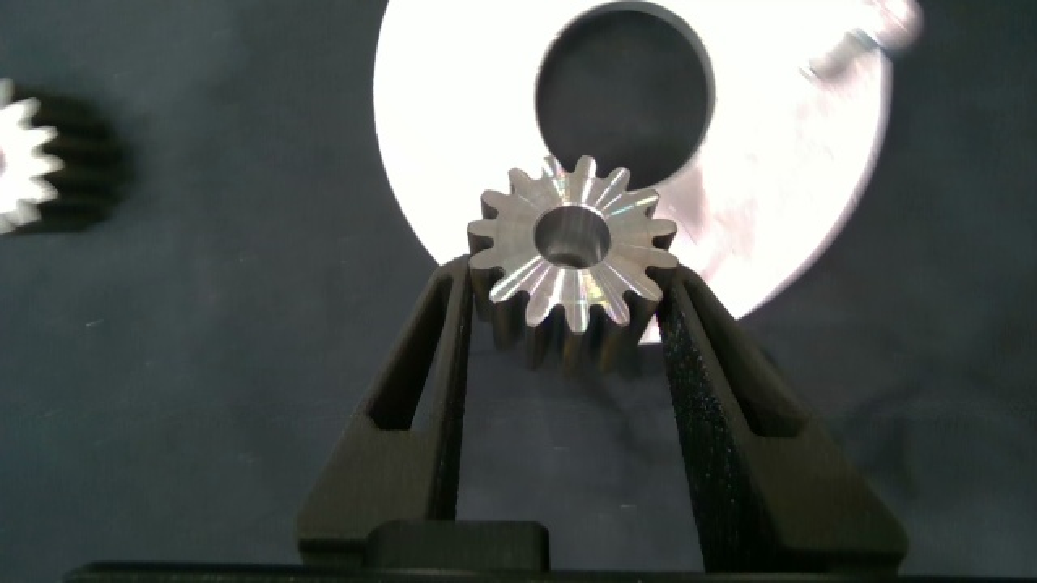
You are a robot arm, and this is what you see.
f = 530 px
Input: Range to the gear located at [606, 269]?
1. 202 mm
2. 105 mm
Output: 2.
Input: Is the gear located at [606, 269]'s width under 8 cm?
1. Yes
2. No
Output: 1.
